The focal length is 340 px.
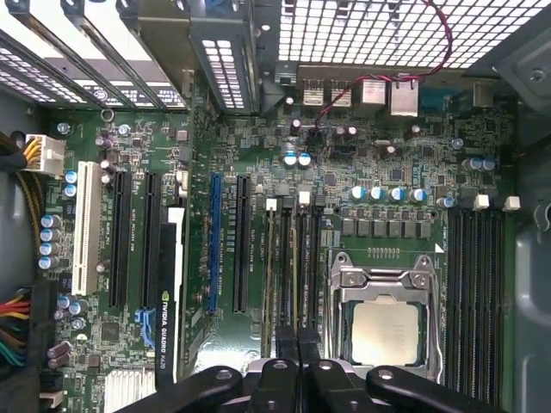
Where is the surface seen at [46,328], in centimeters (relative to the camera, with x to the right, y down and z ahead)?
(-14.6, 7.5, 21.7)

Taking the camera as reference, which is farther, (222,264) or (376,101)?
(222,264)

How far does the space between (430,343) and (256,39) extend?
215 millimetres

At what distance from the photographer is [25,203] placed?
22.1 cm

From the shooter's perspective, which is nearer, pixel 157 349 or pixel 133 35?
pixel 133 35

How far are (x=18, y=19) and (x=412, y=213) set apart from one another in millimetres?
232

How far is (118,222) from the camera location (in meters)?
0.22

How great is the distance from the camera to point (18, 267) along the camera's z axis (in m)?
0.21

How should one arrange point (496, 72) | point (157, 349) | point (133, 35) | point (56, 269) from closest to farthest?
point (133, 35) → point (157, 349) → point (496, 72) → point (56, 269)

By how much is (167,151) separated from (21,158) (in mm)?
82

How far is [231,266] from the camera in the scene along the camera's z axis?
0.757 feet

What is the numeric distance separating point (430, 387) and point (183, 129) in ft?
0.67

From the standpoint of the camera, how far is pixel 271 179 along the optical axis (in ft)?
0.76

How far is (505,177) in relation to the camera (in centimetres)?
23.5

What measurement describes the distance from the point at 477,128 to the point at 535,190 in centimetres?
5.5

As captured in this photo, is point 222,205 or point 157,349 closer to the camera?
point 157,349

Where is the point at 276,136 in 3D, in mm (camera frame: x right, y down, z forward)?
(2, -52, 234)

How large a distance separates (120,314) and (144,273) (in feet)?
0.11

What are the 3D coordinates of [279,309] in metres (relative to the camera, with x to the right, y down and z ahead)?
(0.004, 0.065, 0.228)

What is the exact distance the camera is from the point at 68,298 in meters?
0.22

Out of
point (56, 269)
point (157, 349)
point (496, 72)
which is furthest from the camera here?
point (56, 269)

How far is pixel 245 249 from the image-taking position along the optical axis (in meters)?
0.23

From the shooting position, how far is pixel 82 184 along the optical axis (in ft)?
0.71
